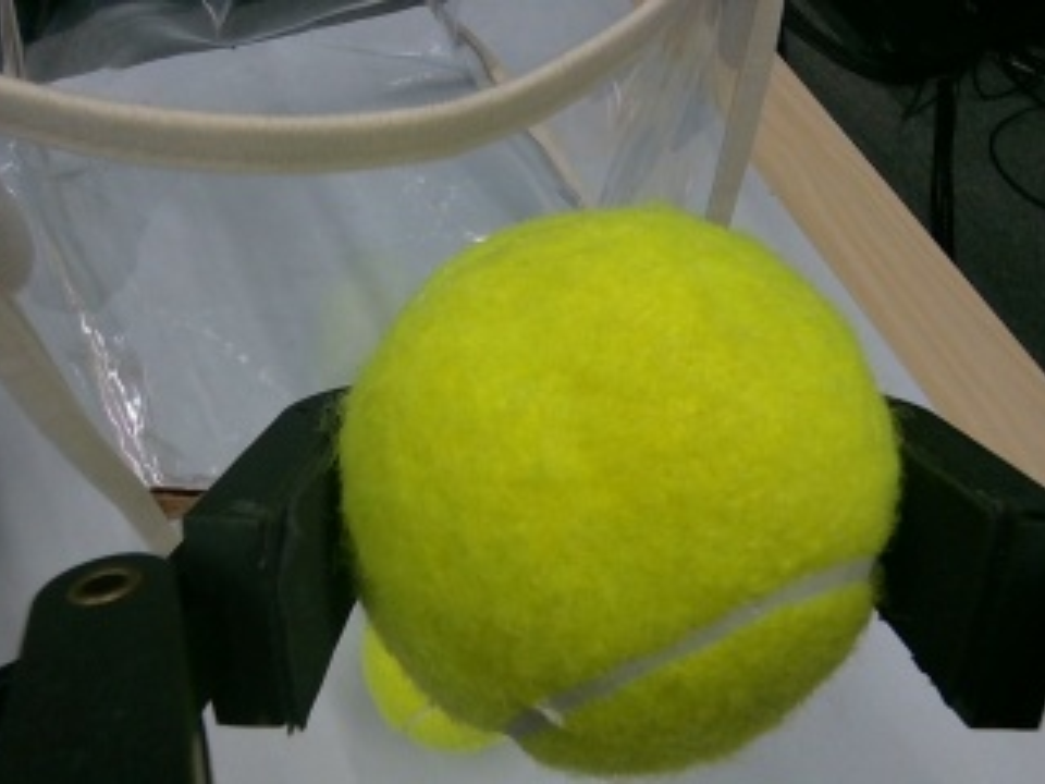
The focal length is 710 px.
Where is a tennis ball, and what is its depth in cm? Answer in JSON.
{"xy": [618, 491], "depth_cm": 6.8}
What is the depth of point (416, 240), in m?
0.36
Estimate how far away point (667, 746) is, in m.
0.07
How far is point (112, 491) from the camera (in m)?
0.21
